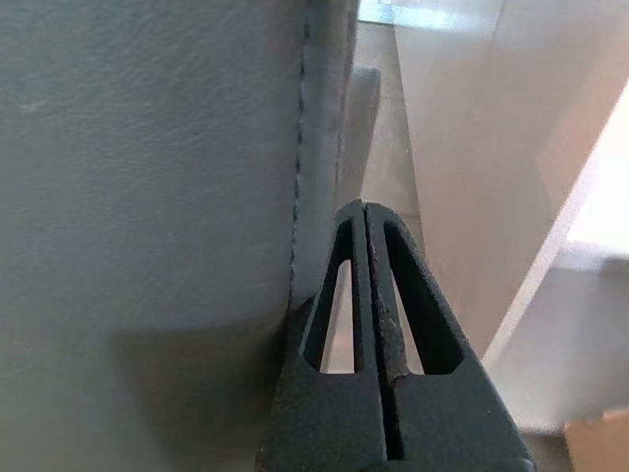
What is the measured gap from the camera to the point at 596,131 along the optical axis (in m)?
0.407

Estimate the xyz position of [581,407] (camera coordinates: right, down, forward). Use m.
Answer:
(0.373, 0.238, 0.701)

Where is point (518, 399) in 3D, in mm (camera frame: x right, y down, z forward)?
(288, 230, 712)

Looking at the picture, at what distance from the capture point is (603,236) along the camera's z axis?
47.1cm

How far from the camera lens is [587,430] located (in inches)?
25.46

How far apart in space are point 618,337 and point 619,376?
0.077 metres

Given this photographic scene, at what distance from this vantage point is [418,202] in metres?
1.119

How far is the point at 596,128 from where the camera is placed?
408mm

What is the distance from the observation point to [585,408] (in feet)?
2.291

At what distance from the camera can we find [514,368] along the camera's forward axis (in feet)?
2.479

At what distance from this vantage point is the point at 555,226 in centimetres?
46.1

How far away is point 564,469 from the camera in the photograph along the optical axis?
0.708 m

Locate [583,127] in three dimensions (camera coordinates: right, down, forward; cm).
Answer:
(22.9, -9.1, 43.0)

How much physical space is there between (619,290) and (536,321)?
7.43 inches
